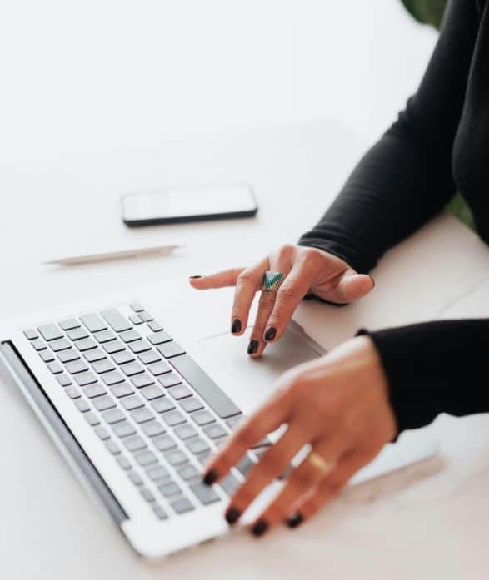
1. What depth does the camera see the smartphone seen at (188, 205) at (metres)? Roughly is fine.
1.34 m
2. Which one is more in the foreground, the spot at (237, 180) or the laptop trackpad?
The laptop trackpad
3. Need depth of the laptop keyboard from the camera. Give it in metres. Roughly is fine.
1.01 m
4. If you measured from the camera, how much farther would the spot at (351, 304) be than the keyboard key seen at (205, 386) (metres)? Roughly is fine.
0.16 m
